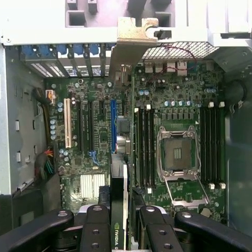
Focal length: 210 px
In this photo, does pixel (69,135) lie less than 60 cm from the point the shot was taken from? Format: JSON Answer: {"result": true}
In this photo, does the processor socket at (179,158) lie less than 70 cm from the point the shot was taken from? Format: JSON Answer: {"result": true}
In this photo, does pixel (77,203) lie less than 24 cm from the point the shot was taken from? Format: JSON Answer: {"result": false}
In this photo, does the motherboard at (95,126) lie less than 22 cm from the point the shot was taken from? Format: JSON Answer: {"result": false}
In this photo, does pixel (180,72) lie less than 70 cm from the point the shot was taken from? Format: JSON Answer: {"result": true}
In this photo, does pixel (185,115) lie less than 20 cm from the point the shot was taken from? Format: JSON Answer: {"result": false}
